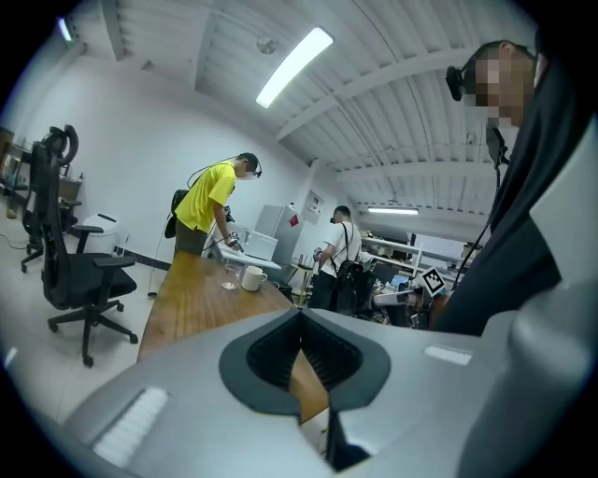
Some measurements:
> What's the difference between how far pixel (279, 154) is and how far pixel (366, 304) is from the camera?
by 2 ft
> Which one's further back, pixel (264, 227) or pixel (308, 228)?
Pixel (308, 228) is farther.
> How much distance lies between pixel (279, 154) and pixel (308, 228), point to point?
Around 5 ft.
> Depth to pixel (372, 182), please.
9 ft, roughly.
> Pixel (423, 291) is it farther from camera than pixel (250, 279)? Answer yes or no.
No.
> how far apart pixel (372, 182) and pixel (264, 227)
8 ft
